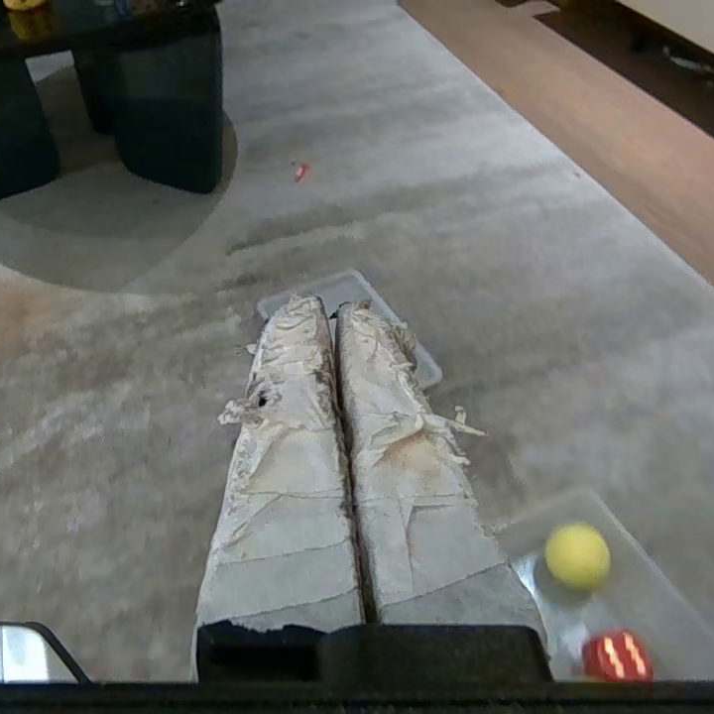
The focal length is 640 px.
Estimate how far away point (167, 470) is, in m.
0.85
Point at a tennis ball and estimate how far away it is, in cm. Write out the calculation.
Pixel: (578, 558)
Edge pixels: (556, 579), (600, 534)
Size in pixels = √((600 − 556)² + (579 − 534)²) = 63 px
Physical size ≈ 6.8 cm
Distance = focal length × physical size ÷ size in pixels = 640 × 6.8 ÷ 63 = 69.1 cm
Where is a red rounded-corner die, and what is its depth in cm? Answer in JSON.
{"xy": [614, 655], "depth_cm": 61.3}
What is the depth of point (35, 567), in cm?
77.3
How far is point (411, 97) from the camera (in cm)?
149.3
